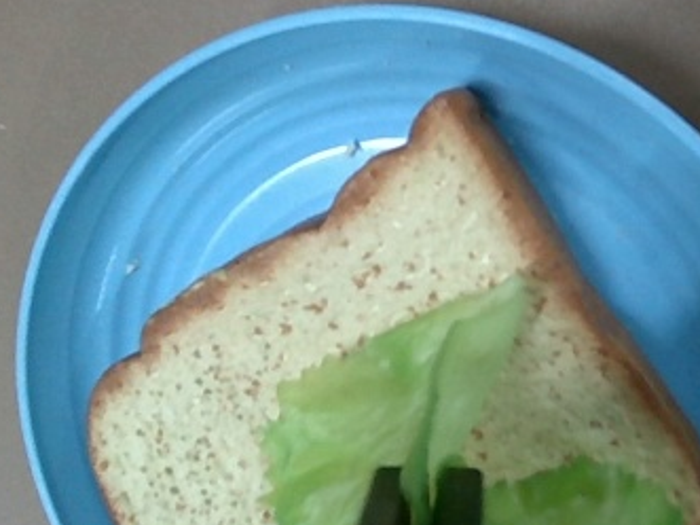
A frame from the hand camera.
> Work out how far the leaf at (x=360, y=420) is from the bread at (x=407, y=274). In centimeters, please.
3.3 centimetres
> Depth estimate for the leaf at (x=360, y=420), please. In centimeters, please.
18.1 centimetres
> Need to know if the spot at (x=377, y=471) is further from the camera than the spot at (x=227, y=161). (yes/no)
no
> Between the spot at (x=244, y=257) and the spot at (x=227, y=161), how far is it, in centimeters?
2.4 centimetres
> Of the two, the spot at (x=45, y=28) and the bread at (x=407, y=274), which is closest to the camera?
the bread at (x=407, y=274)
> please estimate depth for the spot at (x=350, y=498)
In centimeters, please.
17.4 centimetres
